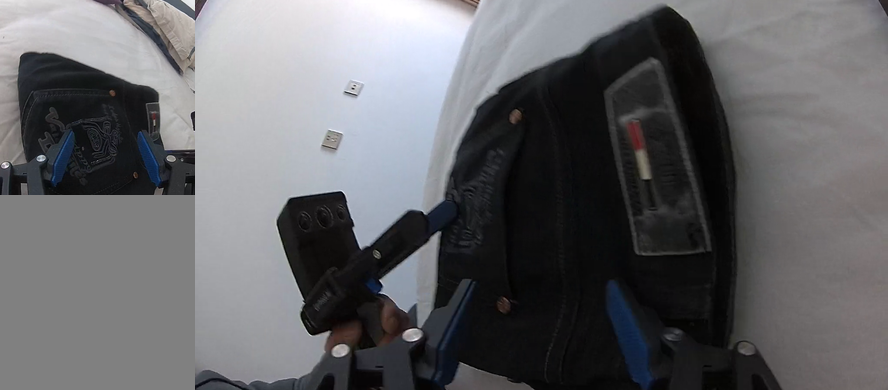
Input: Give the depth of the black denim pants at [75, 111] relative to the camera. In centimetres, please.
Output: 17.2 centimetres
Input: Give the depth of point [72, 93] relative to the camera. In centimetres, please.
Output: 17.9 centimetres
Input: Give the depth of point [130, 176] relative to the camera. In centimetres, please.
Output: 18.3 centimetres
